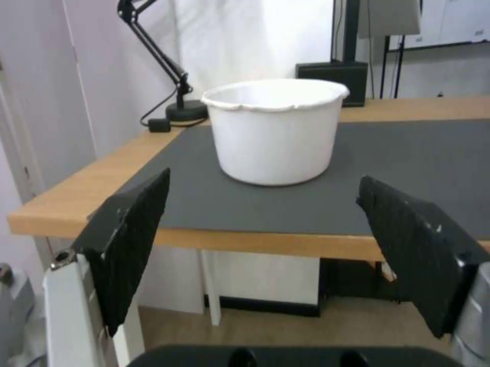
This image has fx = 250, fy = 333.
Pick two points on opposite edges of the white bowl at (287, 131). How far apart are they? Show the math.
Actual span: about 18.8 cm
Edge pixels: (213, 134), (336, 130)
Span in the image = sqrt((336 - 213)^2 + (134 - 130)^2) = 123 px
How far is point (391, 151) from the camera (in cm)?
45.2
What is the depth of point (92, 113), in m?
1.016
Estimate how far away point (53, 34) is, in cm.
84.9
